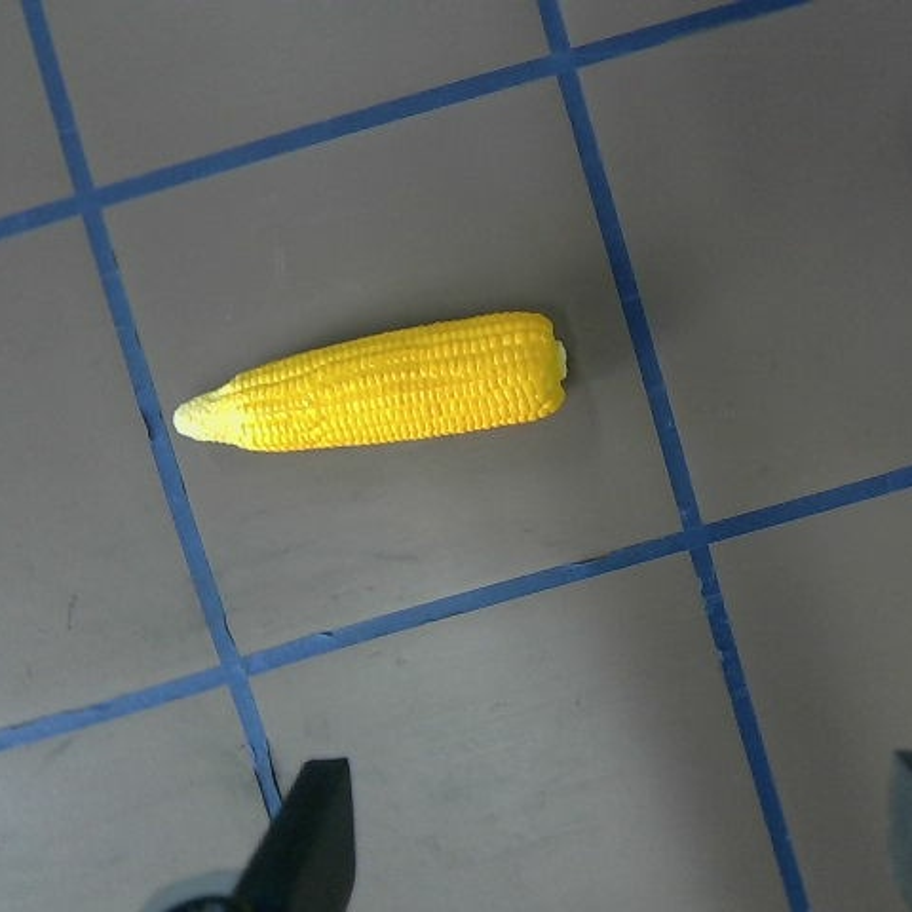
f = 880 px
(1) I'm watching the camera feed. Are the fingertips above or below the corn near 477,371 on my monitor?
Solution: below
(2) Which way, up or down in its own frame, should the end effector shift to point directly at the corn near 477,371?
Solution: up
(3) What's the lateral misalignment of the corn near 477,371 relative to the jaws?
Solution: 4 cm to the left
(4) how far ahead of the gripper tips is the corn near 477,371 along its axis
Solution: 23 cm
